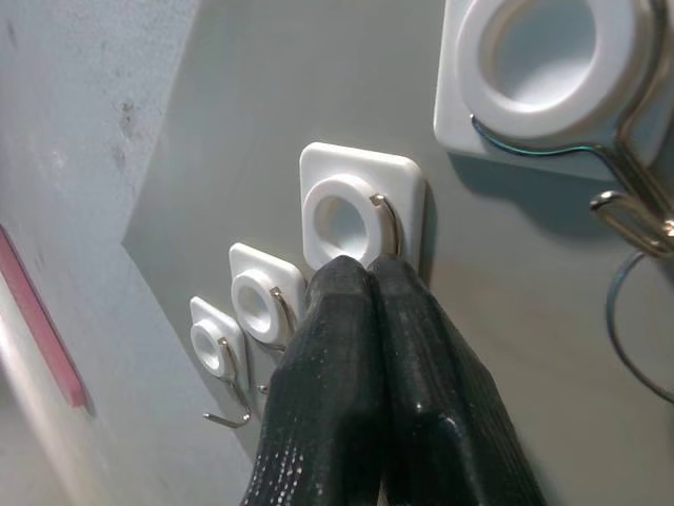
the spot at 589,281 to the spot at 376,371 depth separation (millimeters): 24
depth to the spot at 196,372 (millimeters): 272
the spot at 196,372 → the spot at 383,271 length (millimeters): 218
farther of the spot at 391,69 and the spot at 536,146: spot at 391,69
